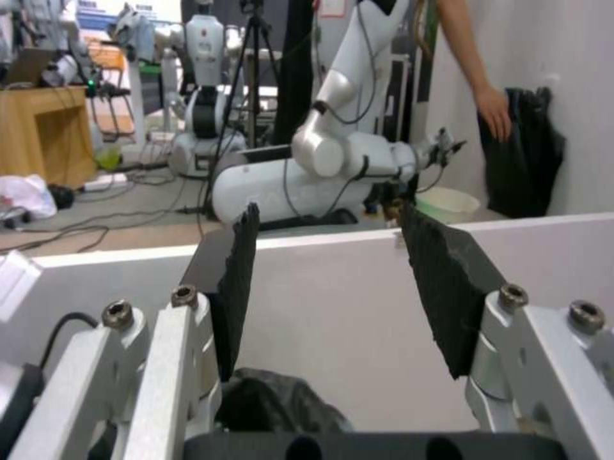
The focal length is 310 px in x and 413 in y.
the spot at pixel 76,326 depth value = 43.0 centimetres
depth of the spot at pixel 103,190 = 190.1 centimetres
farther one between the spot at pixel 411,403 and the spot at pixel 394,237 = the spot at pixel 411,403
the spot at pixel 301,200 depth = 94.6 centimetres
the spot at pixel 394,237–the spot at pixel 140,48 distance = 249.8 centimetres
